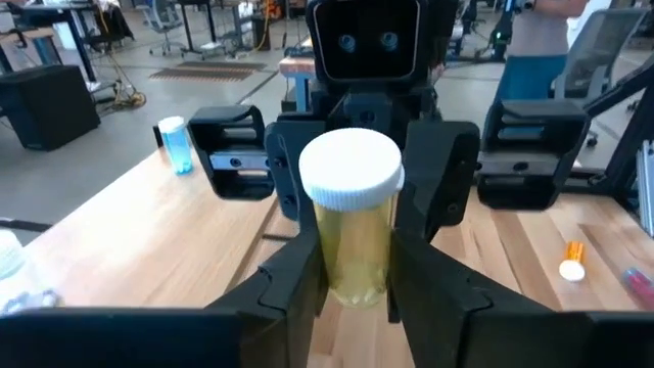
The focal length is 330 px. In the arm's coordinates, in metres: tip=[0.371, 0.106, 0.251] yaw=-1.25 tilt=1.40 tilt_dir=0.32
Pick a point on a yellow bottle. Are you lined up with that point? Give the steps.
Yellow bottle: pixel (351, 159)
Going straight down, the gripper lands at: (360, 244)
Offset right in the image: about -0.003 m
Offset up in the image: about -0.009 m, ignoring height (the point only appears above the landing spot because of the viewpoint)
Image right, in the arm's axes = (cos(yaw), sin(yaw)) = (cos(-1.25), sin(-1.25)) = (0.315, -0.949)
Image up, in the arm's axes = (-sin(yaw), cos(yaw)) = (0.949, 0.315)
Move = offset right * image right + offset up * image up = -0.003 * (0.315, -0.949) + (-0.009) * (0.949, 0.315) = (-0.009, 0.000) m
Target = tip + move = (0.371, 0.106) + (-0.009, 0.000) = (0.362, 0.106) m
Length of the move = sqrt((-0.009)^2 + 0.000^2) = 0.009 m
Lined up (within 0.02 m)? 0.009 < 0.02, so yes
